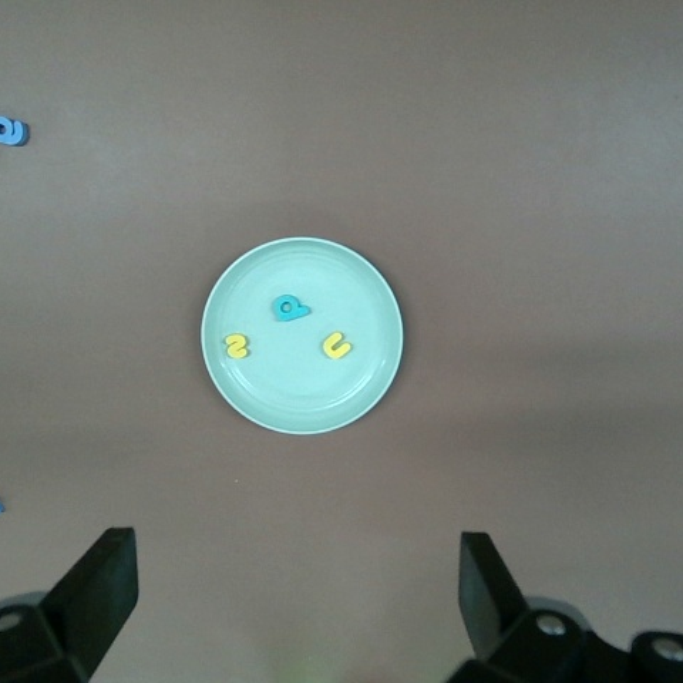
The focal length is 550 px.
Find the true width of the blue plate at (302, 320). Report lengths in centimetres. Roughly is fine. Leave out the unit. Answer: 20
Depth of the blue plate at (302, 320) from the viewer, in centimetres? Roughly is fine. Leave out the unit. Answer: 56
